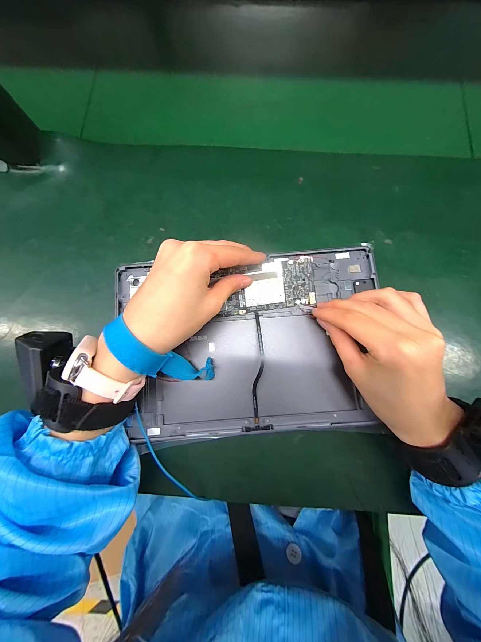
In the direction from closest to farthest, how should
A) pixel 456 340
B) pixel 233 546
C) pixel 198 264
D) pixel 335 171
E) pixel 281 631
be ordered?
pixel 198 264 → pixel 281 631 → pixel 456 340 → pixel 335 171 → pixel 233 546

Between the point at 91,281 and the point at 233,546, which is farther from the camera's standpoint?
the point at 233,546

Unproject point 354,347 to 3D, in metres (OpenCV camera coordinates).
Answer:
(0.091, 0.021, 0.179)

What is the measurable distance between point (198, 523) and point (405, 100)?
2.142 feet

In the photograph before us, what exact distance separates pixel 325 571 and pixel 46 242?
20.73 inches

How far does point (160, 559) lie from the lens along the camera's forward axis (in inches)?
12.51

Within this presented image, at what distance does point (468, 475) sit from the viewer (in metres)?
0.162

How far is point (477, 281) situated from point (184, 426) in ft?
1.134

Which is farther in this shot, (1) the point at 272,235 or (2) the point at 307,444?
(1) the point at 272,235

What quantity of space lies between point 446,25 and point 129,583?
114.4 cm

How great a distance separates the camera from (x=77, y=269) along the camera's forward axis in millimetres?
258

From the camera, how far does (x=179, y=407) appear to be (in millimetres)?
213

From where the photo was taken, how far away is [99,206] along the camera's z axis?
271mm

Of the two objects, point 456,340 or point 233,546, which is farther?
point 233,546

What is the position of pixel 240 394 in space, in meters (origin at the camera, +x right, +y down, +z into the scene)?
(0.000, 0.070, 0.215)

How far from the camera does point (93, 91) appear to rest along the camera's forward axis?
312mm

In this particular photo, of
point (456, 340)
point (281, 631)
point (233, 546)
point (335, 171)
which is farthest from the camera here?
point (233, 546)

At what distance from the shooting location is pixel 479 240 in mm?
256

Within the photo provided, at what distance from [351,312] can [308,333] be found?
0.168 ft

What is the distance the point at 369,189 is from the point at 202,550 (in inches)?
19.98

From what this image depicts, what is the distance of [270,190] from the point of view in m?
0.266

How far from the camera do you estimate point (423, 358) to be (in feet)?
0.474

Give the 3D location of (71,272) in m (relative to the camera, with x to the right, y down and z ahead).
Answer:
(-0.192, -0.055, 0.257)
